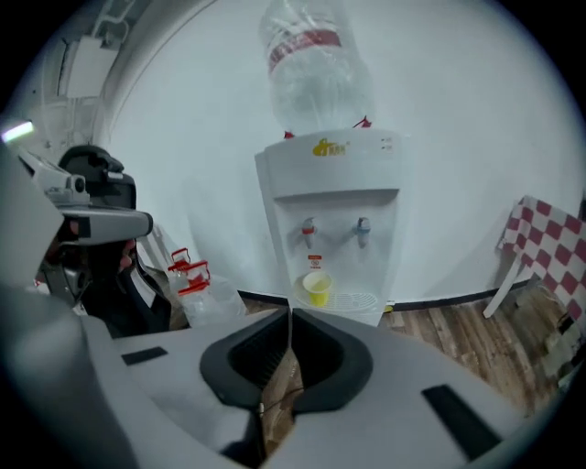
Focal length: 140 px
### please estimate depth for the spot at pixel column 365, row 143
approx. 180mm

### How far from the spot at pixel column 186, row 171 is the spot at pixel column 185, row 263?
approx. 519mm

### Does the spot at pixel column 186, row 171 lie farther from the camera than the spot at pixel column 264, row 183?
yes

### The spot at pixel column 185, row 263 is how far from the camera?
approx. 597mm

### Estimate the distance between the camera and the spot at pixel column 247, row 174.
approx. 556mm

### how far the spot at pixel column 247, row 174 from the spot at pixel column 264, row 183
approx. 361mm

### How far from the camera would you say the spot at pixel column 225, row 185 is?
approx. 609mm

